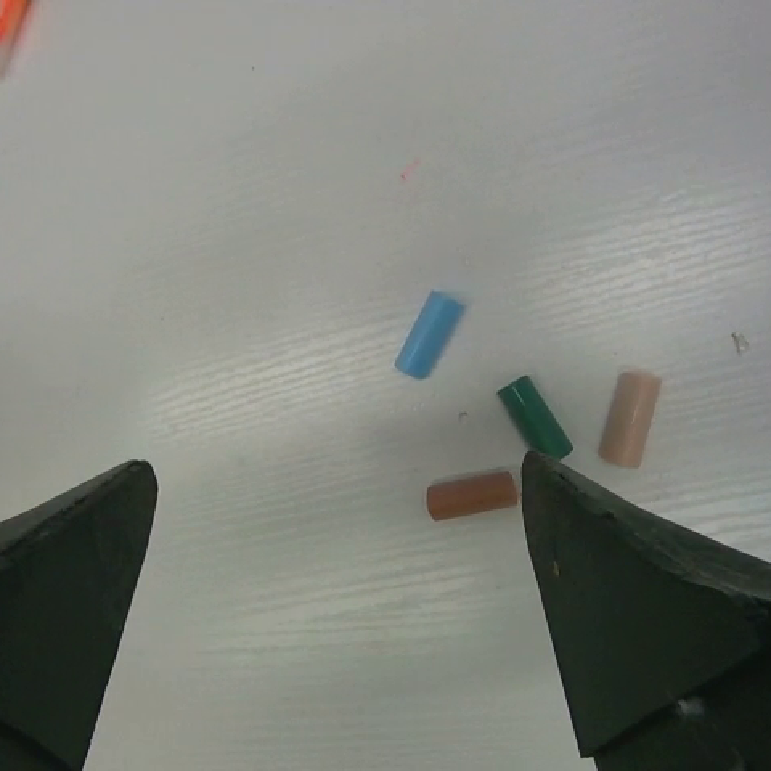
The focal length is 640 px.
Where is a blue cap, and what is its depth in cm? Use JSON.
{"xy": [436, 325], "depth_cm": 22.1}
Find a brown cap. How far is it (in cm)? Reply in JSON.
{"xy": [632, 410], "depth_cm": 20.5}
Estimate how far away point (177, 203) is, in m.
0.25
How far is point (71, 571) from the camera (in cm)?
10.6
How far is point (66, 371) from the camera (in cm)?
27.3
